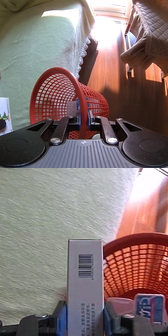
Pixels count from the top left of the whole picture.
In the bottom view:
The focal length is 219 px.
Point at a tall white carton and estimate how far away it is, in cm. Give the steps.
Position in the image: (85, 290)
Opposite edges: (66, 303), (103, 302)
Apparent span = √((103 − 66)² + (303 − 302)²) = 37 px
Actual span ≈ 2.3 cm
Depth = focal length × actual span / apparent span = 219 × 2.3 / 37 = 13.6 cm
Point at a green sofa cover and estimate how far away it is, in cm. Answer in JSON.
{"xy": [21, 190], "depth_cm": 31.2}
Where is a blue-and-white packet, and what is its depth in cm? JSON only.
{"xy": [149, 306], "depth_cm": 33.5}
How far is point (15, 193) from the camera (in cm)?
30.7
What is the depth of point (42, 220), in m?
0.315
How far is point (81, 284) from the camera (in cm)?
13.8
